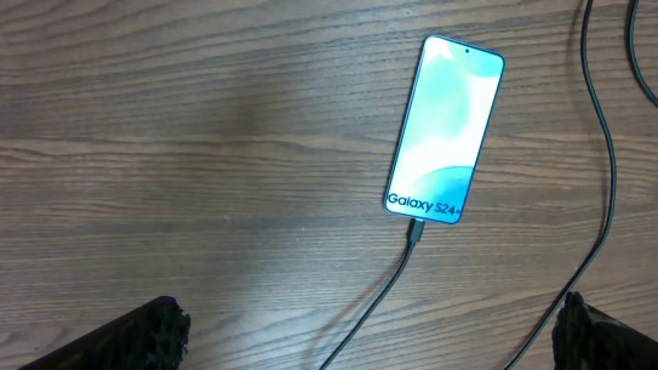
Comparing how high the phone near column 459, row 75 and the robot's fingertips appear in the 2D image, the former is higher.
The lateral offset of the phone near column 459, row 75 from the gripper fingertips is 7 cm right.
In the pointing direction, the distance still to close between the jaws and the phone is 27 cm.
